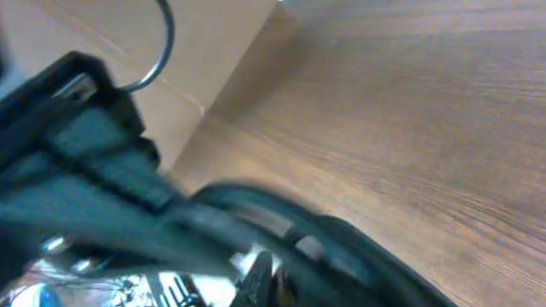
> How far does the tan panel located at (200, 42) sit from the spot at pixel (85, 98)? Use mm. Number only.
828
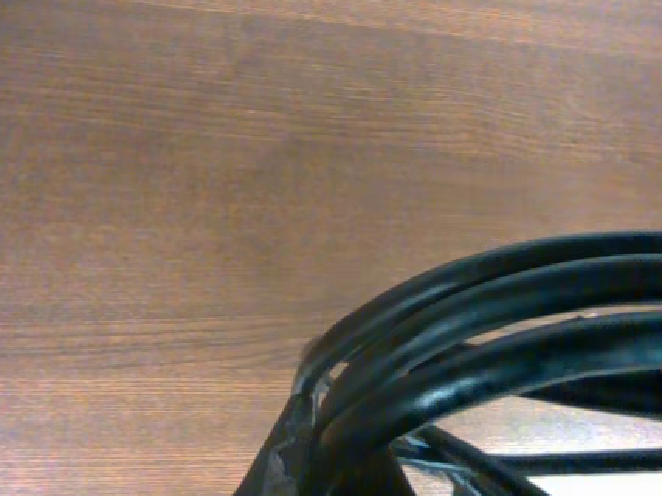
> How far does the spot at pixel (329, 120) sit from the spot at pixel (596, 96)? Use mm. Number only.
243
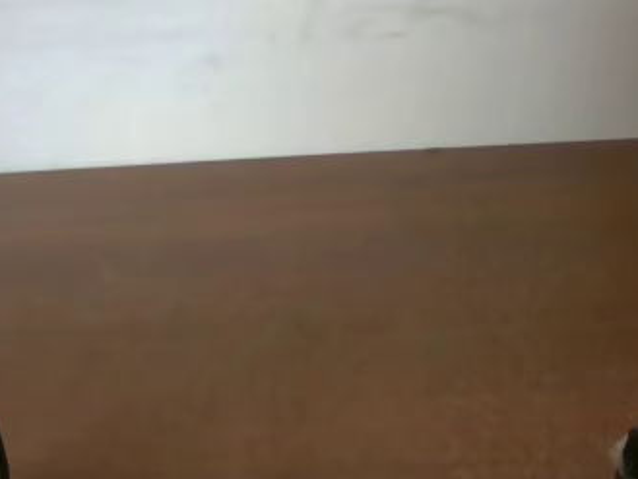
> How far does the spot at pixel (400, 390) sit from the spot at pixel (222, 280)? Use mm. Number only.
161
